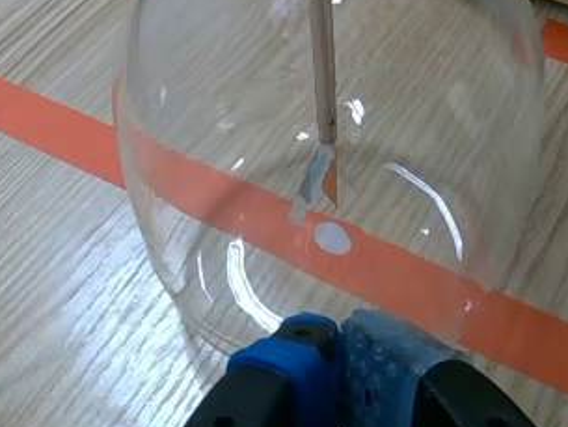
Q1. How far into the scene is point (425, 90), counting from the camera?
(1) 144 mm
(2) 74 mm
A1. (1)

Q2. Can you tell how far point (256, 112) is from the camera?
(1) 138 mm
(2) 271 mm
A2. (1)

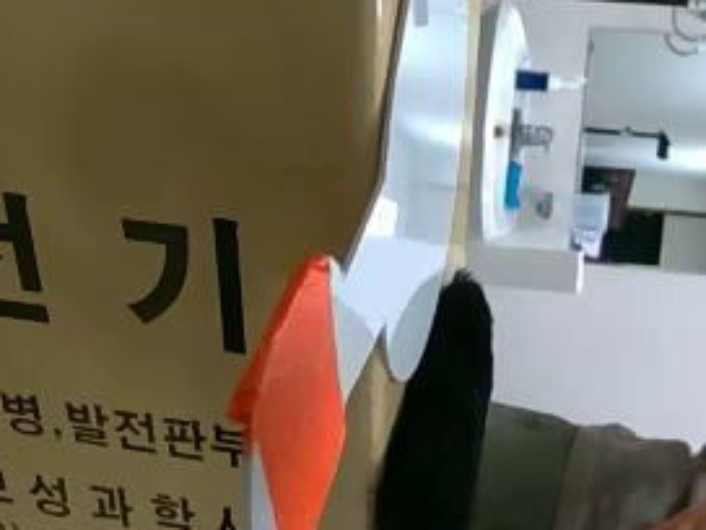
Q3. How far into the scene is point (136, 92), counting from the camera?
(1) 121 mm
(2) 59 mm
A3. (1)

Q4. Can you tell how far point (89, 6) is from the camera?
(1) 249 mm
(2) 118 mm
A4. (2)

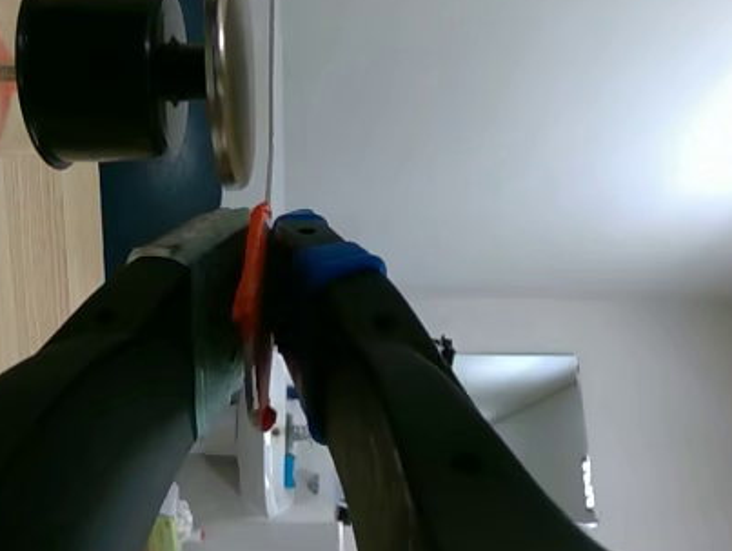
Q5. How far into the scene is point (162, 37), counting from the camera?
(1) 86 mm
(2) 186 mm
(3) 126 mm
A5. (3)

Q6. Can you tell how far point (529, 333) is from the camera?
(1) 2579 mm
(2) 3841 mm
A6. (1)

